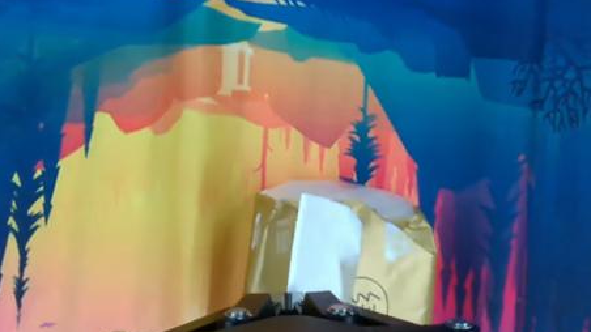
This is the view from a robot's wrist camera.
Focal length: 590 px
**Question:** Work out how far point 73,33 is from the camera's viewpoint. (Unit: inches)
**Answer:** 13.0 in

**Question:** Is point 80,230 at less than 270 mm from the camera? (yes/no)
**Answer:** no

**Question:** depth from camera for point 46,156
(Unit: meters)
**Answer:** 0.336 m

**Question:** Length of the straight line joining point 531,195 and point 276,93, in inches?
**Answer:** 6.5 in

